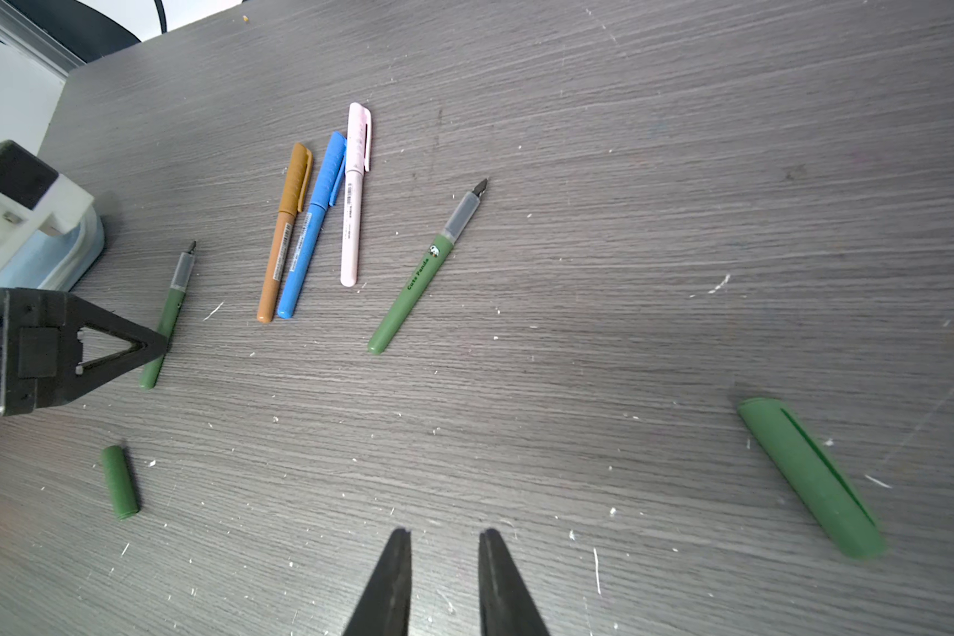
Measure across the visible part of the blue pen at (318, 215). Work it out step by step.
Physical span ≈ 13.8 cm
Opposite edges: (287, 318), (342, 136)
Apparent span = √((342 - 287)² + (318 - 136)²) = 190 px
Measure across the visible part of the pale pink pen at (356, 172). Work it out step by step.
Physical span ≈ 13.9 cm
Opposite edges: (351, 286), (360, 104)
Apparent span = √((360 - 351)² + (286 - 104)²) = 182 px
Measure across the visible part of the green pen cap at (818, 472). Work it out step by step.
Physical span ≈ 2.0 cm
Opposite edges: (794, 491), (834, 461)
Apparent span = √((834 - 794)² + (491 - 461)²) = 50 px
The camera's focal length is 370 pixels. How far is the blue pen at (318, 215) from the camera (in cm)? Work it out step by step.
Distance from the camera = focal length × physical span / apparent span = 370 × 13.8 / 190 = 26.9 cm
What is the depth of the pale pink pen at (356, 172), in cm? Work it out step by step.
Distance from the camera = focal length × physical span / apparent span = 370 × 13.9 / 182 = 28.3 cm
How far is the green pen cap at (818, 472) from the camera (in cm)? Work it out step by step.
Distance from the camera = focal length × physical span / apparent span = 370 × 2.0 / 50 = 14.8 cm
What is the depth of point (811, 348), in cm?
15.7
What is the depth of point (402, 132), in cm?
27.9
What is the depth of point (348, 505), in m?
0.22
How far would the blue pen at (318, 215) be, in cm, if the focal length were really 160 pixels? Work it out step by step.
Distance from the camera = focal length × physical span / apparent span = 160 × 13.8 / 190 = 11.6 cm
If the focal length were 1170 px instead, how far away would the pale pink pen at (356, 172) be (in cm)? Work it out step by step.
Distance from the camera = focal length × physical span / apparent span = 1170 × 13.9 / 182 = 89.4 cm
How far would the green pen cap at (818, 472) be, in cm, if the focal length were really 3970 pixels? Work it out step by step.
Distance from the camera = focal length × physical span / apparent span = 3970 × 2.0 / 50 = 158.8 cm
